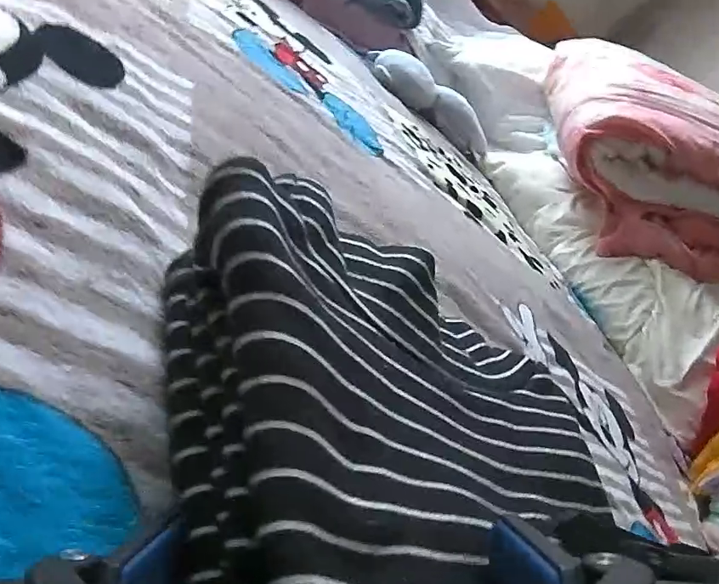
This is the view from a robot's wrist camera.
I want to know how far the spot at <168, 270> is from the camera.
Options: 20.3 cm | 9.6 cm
20.3 cm
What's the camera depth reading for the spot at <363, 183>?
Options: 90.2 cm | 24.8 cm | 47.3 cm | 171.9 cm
47.3 cm
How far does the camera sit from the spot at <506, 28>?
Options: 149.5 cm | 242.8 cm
149.5 cm
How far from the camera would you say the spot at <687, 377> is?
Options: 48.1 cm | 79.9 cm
79.9 cm
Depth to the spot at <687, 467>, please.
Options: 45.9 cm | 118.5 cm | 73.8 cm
73.8 cm
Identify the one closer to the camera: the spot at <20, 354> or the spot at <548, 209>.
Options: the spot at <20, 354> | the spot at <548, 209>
the spot at <20, 354>
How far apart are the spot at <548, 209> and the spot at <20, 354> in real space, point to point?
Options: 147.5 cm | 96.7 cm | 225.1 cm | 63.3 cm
96.7 cm
